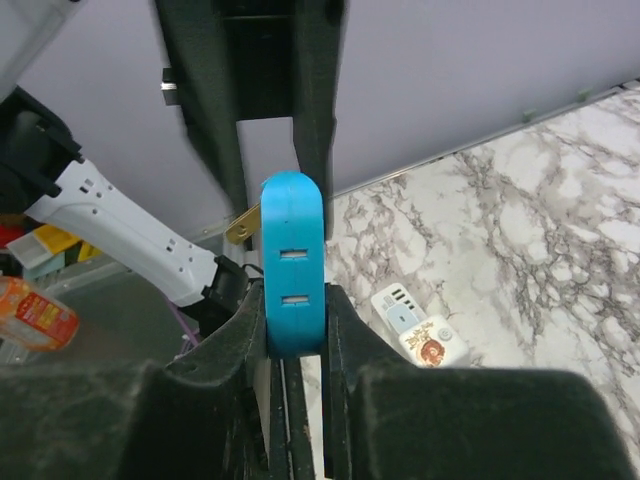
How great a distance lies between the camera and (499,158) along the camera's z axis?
0.658 meters

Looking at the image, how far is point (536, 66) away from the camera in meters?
0.670

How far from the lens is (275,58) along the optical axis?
17.0 centimetres

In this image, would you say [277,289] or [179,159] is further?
[179,159]

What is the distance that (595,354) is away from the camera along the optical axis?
42.2 cm

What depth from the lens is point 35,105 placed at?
358 millimetres

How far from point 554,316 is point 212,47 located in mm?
480

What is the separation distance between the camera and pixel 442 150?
76.0 cm

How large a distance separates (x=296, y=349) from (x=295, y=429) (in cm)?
42.4

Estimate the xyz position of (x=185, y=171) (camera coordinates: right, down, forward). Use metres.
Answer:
(-0.250, -0.129, 0.710)

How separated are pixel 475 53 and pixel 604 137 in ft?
0.799

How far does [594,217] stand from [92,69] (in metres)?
0.738

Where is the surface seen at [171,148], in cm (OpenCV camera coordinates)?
(-26.2, -16.3, 67.4)

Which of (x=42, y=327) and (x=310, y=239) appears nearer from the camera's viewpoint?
(x=310, y=239)

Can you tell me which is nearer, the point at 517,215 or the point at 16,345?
the point at 517,215

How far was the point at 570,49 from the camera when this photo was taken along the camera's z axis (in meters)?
0.658

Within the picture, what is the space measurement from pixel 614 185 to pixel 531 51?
0.268 metres

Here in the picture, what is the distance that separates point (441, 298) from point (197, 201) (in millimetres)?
492

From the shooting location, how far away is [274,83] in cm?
17.9

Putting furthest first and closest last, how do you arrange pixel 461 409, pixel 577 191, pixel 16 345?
pixel 16 345, pixel 577 191, pixel 461 409

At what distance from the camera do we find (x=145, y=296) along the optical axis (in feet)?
2.396

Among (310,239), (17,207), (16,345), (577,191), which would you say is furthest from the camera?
(16,345)

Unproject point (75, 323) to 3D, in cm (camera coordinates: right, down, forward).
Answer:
(-46.6, 15.2, 72.9)
